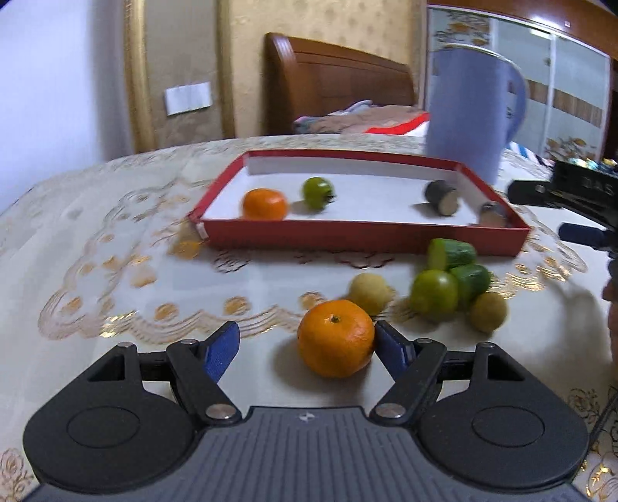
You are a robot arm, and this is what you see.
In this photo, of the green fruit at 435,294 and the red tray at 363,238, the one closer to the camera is the green fruit.
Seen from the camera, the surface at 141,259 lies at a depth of 0.23 m.
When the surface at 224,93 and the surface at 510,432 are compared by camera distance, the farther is the surface at 224,93.
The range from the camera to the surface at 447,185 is 0.29 m.
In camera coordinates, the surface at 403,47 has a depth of 2.03 m.
